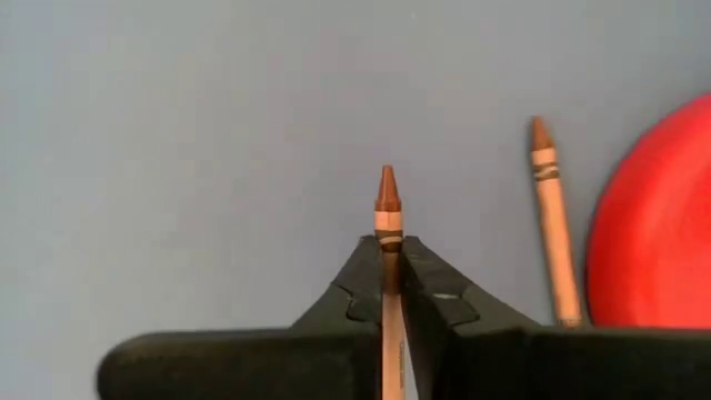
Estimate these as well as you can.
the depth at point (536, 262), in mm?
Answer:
Around 144 millimetres
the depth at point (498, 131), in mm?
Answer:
Around 144 millimetres
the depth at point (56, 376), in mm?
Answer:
Around 166 millimetres
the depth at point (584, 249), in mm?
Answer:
Around 142 millimetres
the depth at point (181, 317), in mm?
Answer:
Around 159 millimetres
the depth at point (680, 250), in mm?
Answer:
Around 116 millimetres
